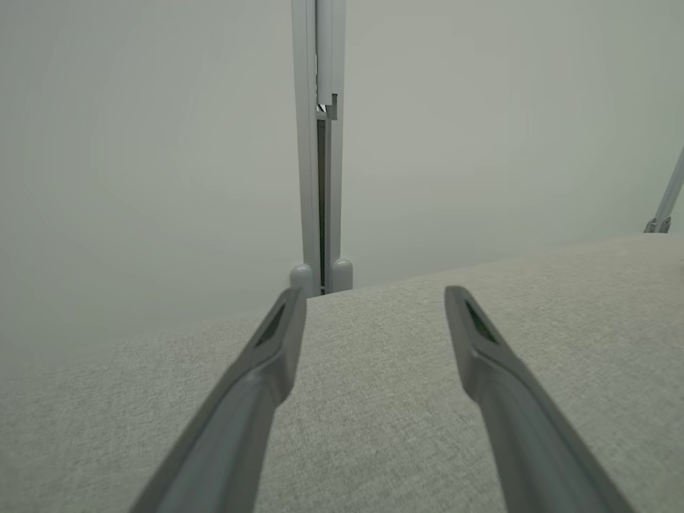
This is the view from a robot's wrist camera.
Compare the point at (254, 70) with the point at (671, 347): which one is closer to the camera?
point at (671, 347)
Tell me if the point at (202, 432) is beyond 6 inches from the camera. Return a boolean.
False
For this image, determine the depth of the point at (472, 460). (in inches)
5.5
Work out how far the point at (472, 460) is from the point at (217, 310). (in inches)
20.6
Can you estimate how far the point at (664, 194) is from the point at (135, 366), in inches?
50.3
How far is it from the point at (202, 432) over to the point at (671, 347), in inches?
11.1
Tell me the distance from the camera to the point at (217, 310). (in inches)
23.4
